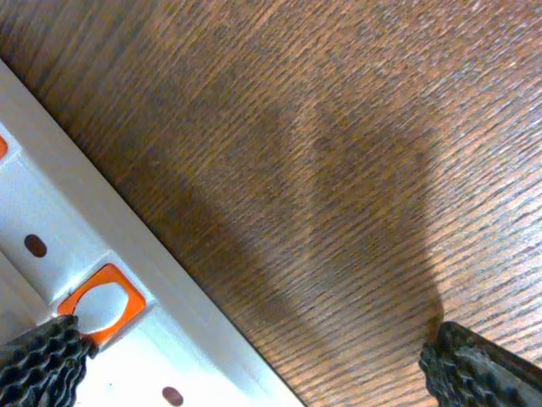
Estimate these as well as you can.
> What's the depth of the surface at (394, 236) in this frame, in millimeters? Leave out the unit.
95
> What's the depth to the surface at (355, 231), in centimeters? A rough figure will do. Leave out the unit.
10
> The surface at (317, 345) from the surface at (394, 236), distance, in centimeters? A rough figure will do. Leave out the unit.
4
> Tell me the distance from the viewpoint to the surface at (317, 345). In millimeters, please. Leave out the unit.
112
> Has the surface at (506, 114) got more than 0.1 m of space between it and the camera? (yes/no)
No
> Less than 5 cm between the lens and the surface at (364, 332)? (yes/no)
No
